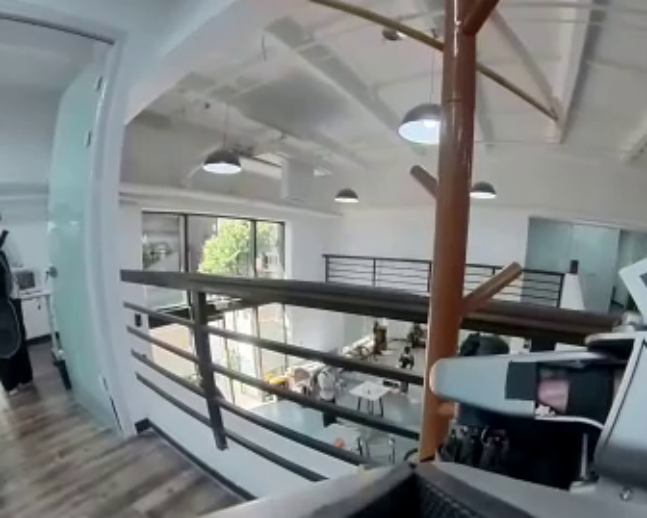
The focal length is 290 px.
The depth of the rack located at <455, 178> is 0.8 feet.
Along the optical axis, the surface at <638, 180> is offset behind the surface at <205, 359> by 6.4 feet.
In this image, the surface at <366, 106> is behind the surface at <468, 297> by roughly 12.9 feet.
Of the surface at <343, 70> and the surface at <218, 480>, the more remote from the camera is the surface at <343, 70>.
